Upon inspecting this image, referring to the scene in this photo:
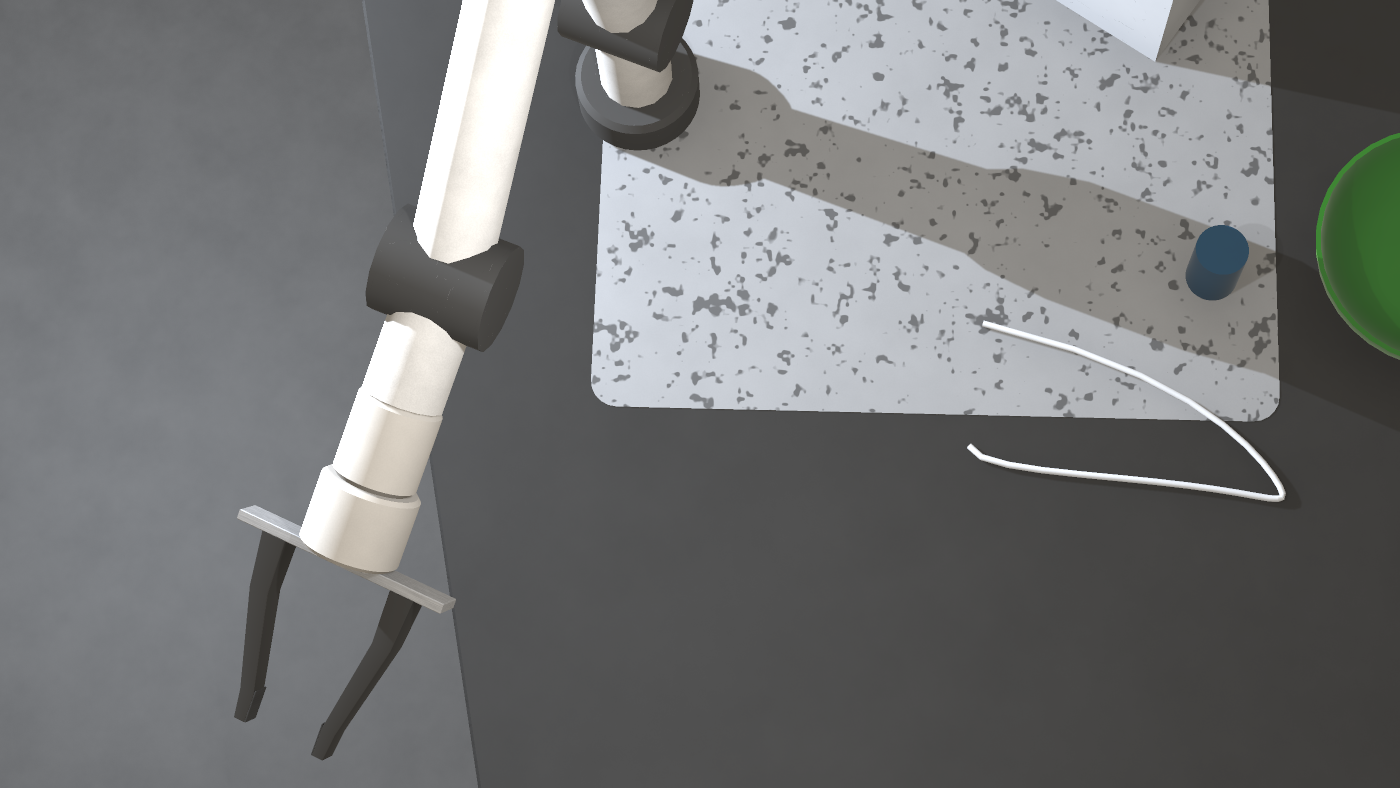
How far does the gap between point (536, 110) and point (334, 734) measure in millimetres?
475

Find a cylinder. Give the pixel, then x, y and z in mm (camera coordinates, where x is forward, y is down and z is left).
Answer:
[1217, 262], at (1684, -80, -316)

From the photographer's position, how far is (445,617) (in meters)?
2.63

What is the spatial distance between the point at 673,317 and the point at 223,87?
119.1 centimetres

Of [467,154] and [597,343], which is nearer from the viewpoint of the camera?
[467,154]

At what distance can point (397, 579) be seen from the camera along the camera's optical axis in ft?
4.86

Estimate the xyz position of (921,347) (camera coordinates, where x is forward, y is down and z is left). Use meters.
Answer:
(1.725, -0.029, -0.139)

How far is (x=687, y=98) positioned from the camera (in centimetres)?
174.5

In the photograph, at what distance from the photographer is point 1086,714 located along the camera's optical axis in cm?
165.3

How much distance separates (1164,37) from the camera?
175.0cm

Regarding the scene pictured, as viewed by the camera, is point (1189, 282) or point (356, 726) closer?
point (1189, 282)

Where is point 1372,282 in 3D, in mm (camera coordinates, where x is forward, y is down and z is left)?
(1723, -70, -421)

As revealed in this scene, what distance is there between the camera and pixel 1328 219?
1.70 meters

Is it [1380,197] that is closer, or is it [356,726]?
[1380,197]

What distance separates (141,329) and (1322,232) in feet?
4.57

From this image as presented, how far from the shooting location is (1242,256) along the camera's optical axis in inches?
66.34

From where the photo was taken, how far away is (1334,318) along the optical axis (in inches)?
67.77

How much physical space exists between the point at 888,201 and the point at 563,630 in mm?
344
